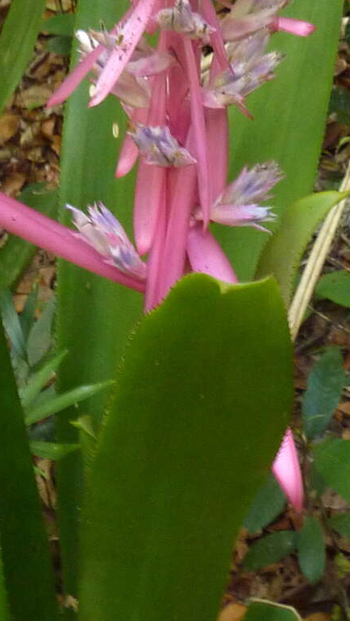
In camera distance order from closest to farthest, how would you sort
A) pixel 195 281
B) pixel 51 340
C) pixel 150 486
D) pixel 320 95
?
1. pixel 195 281
2. pixel 150 486
3. pixel 320 95
4. pixel 51 340

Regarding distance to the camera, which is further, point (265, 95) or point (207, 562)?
point (265, 95)

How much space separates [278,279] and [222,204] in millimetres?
94

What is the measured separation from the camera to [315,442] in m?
1.48

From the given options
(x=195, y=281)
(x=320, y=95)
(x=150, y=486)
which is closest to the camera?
(x=195, y=281)

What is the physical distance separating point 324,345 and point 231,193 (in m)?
1.08

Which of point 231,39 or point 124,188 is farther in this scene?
point 124,188

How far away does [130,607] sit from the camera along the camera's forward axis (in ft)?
1.91

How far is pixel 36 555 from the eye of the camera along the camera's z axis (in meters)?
0.81

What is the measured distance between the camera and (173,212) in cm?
58

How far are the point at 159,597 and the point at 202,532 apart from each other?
0.06 m

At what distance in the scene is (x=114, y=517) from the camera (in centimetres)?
54

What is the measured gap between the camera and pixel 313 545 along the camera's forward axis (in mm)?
1144

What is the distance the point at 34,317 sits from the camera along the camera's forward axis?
1.30 meters

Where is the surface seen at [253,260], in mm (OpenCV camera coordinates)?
(69, -44, 820)

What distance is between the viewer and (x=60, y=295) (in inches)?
33.9

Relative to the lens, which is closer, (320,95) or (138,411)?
(138,411)

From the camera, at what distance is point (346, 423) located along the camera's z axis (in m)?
1.57

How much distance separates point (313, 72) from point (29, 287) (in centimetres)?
121

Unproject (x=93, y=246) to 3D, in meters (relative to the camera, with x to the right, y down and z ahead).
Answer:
(-0.05, -0.04, 0.59)

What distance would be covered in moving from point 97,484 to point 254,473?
0.29ft

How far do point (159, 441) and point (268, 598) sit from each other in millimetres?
947

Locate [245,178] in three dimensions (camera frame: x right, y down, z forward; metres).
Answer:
(0.05, -0.09, 0.61)
